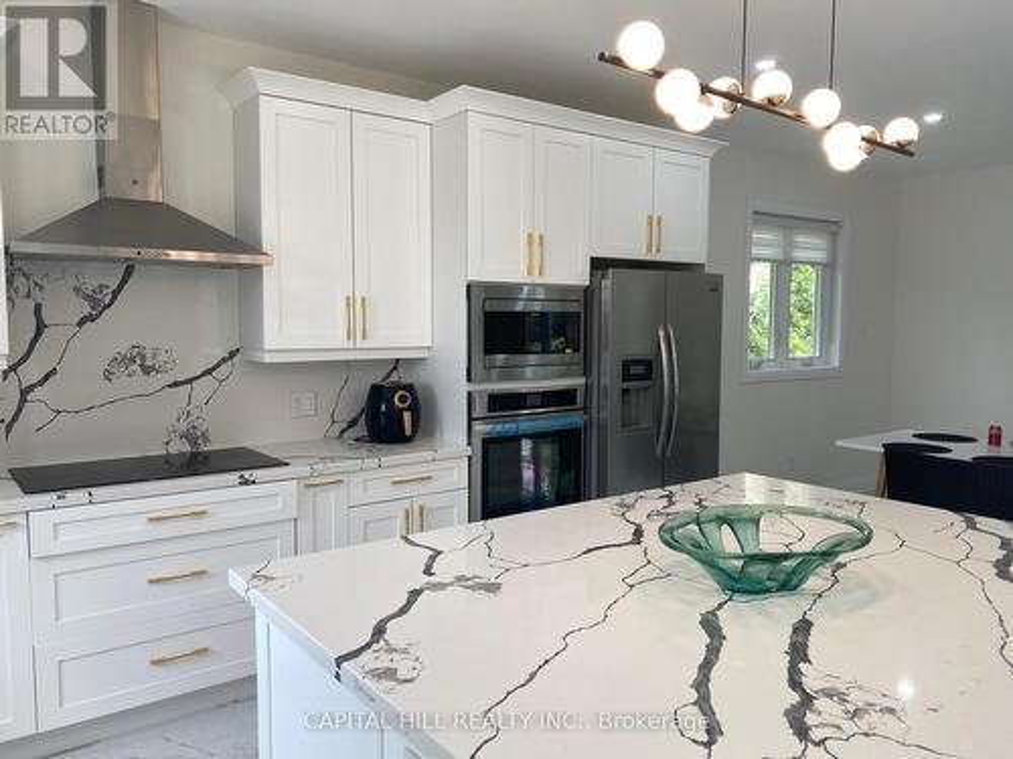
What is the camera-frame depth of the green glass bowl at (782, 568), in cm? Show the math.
Edge pixels: (659, 537), (873, 537)
Actual size across the view ≈ 37.6 cm
Size in the image = 873 - 659 = 214 px
Focal length ≈ 760 px
Distance = focal length · actual size / size in the image = 760 · 37.6 / 214 = 133.5 cm
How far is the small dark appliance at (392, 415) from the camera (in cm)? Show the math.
Edge pixels: (392, 380), (392, 444)
Actual size across the view ≈ 27.5 cm
Size in the image = 444 - 380 = 64 px
Distance = focal length · actual size / size in the image = 760 · 27.5 / 64 = 326.6 cm
